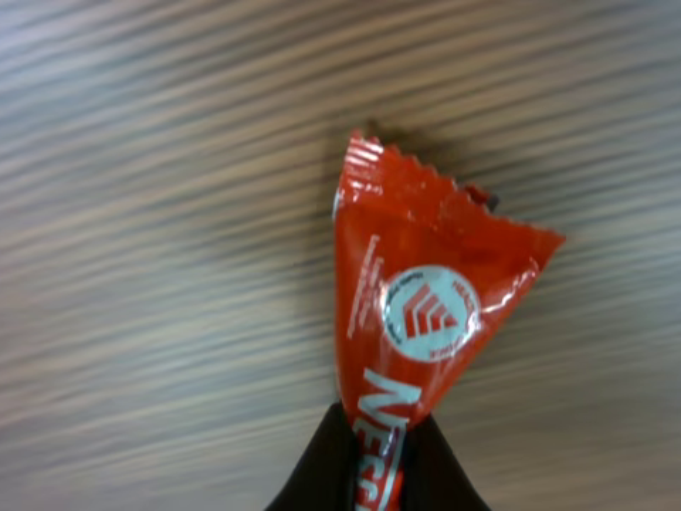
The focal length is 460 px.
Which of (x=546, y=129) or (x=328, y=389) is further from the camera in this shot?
(x=328, y=389)

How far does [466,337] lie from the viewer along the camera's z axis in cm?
6.9

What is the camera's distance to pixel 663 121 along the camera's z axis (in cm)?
6.8

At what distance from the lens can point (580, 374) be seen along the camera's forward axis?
3.82 inches

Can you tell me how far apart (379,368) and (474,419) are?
45 mm

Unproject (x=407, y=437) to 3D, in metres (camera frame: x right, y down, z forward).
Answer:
(0.012, 0.031, 0.077)

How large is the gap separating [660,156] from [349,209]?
52 millimetres

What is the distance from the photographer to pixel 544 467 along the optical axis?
11.4 centimetres

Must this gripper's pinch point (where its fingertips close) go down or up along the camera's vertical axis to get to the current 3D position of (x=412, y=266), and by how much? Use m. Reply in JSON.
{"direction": "up", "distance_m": 0.033}

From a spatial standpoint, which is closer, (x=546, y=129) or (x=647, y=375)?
(x=546, y=129)

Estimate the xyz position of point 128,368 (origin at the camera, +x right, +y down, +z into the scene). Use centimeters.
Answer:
(-4.2, 2.3, 9.6)

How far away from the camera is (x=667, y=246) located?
0.080 meters

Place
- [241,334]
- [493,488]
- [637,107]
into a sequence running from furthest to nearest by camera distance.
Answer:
1. [493,488]
2. [241,334]
3. [637,107]

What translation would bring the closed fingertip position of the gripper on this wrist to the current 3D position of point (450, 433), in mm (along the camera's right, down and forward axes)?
(18, 8, 12)

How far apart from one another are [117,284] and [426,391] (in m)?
0.057

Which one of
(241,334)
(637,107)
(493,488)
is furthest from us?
(493,488)

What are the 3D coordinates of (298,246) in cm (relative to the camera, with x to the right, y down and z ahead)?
(-0.7, -0.2, 8.1)

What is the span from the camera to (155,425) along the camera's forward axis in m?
0.105

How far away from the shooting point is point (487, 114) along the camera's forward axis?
69mm

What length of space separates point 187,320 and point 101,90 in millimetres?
42

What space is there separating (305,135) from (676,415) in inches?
4.27

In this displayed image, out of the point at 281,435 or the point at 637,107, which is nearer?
the point at 637,107

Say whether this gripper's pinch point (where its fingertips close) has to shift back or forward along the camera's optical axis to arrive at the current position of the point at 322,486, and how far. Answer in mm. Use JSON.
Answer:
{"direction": "back", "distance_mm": 33}

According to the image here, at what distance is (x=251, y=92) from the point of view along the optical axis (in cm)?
6.8

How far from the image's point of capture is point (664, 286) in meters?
0.085

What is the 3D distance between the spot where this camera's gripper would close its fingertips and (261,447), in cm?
3.2
